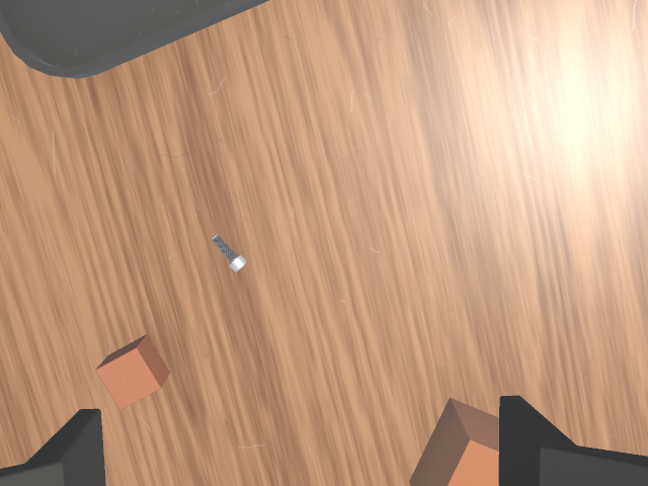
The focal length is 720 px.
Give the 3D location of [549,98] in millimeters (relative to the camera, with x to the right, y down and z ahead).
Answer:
(123, -79, 400)

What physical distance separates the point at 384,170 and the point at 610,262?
0.139m

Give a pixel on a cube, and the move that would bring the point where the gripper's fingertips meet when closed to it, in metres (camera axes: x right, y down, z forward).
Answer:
(461, 450), offset (0.075, 0.070, 0.246)

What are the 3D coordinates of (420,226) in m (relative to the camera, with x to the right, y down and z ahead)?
(0.055, -0.009, 0.411)

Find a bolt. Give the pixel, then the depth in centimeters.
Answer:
(229, 253), 40.6 centimeters

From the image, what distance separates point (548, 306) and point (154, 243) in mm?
228

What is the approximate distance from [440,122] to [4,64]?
0.795 feet

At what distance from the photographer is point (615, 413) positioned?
0.431m

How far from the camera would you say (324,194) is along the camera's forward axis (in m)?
0.408

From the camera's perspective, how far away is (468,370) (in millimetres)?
425

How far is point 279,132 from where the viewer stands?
1.317 feet

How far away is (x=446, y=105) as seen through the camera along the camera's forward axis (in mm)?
400

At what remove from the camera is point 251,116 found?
0.400 meters

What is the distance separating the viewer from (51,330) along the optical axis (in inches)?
16.50

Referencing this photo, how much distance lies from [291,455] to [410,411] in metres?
0.076

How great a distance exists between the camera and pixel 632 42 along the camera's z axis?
39.5 cm

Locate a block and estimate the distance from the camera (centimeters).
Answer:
[133, 372], 39.6 centimeters
